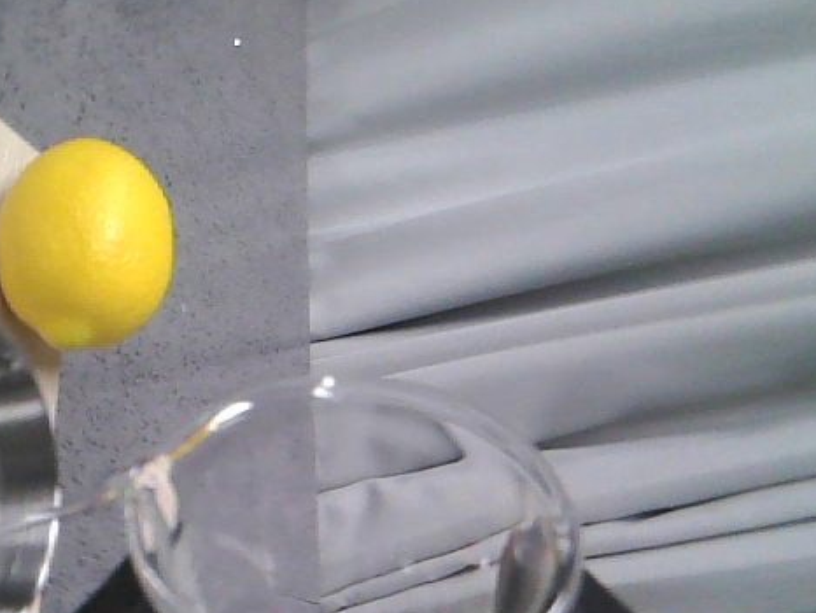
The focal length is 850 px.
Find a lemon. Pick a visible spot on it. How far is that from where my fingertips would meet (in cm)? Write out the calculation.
Where the fingertips would meet: at (360, 596), depth ~ 11.7 cm
Lemon: at (86, 223), depth ~ 30.9 cm
Forward = object depth - fingertip depth = 30.9 - 11.7 = 19.2 cm
Right of the fingertips ~ -9.7 cm
Down from the fingertips ~ -8.2 cm
Distance = sqrt(forward**2 + right**2 + down**2) = sqrt(19.2**2 + (-9.7)**2 + (-8.2)**2) = 23.0 cm
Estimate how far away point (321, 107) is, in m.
0.782
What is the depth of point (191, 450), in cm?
10.0
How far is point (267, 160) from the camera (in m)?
0.673
